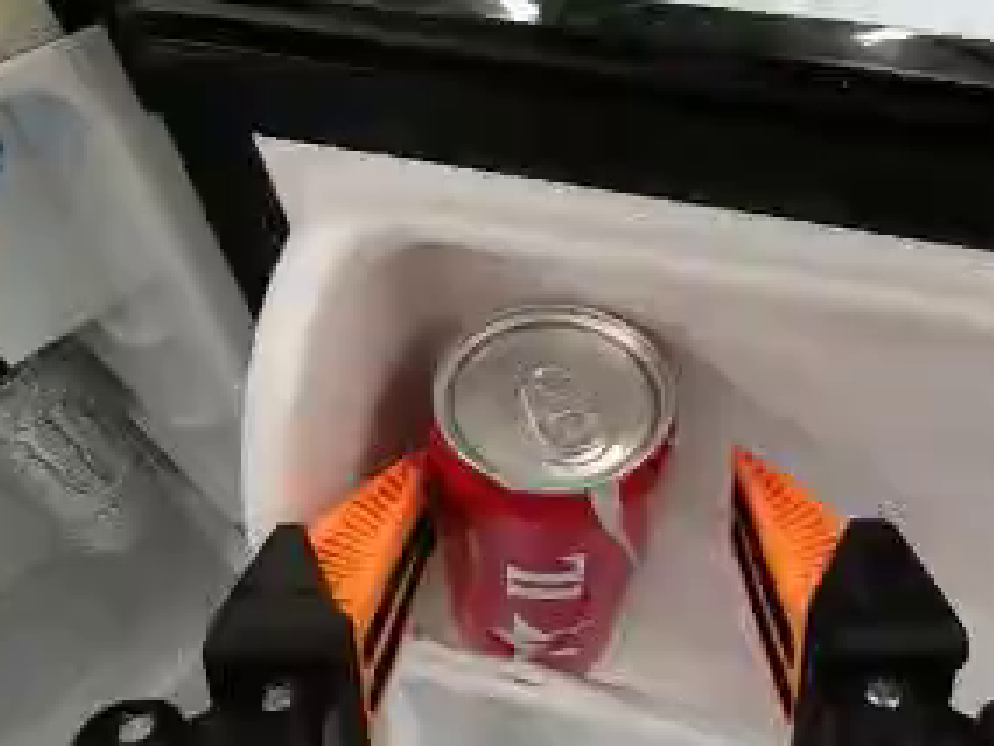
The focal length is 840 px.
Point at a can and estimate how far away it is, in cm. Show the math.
Position in the image: (554, 401)
Opposite edges: (432, 459), (648, 502)
Apparent span = √((648 − 432)² + (502 − 459)²) = 220 px
Actual span ≈ 4.8 cm
Distance = focal length × actual span / apparent span = 840 × 4.8 / 220 = 18.3 cm
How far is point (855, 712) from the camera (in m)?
0.121
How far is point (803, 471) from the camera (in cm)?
20.6
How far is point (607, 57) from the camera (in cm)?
15.3
